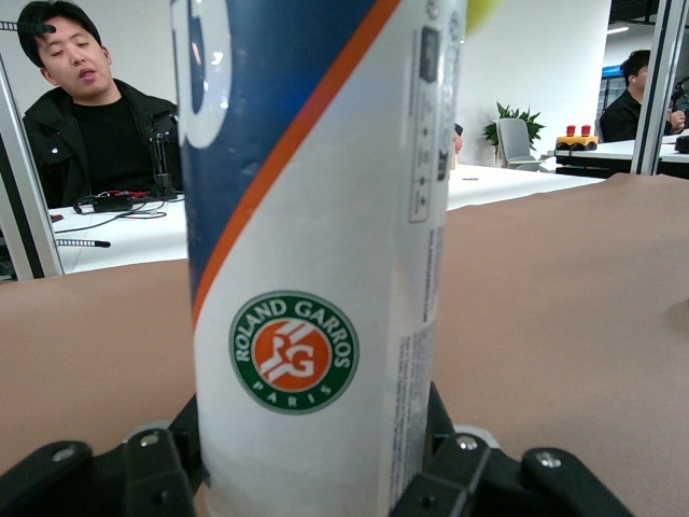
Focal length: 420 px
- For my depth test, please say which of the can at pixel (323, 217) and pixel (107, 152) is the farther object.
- Pixel (107, 152)
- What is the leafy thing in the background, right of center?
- A green plant
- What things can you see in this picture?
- A white, blue and orange tube with a Roland Garros logo held by a black gripper, a brown tabletop, people at white desks, cables, a chair, a plant, and a yellow object with red tops.
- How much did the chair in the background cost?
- I can't tell what the chair cost from this photo.
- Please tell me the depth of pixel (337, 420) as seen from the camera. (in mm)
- 97 millimeters
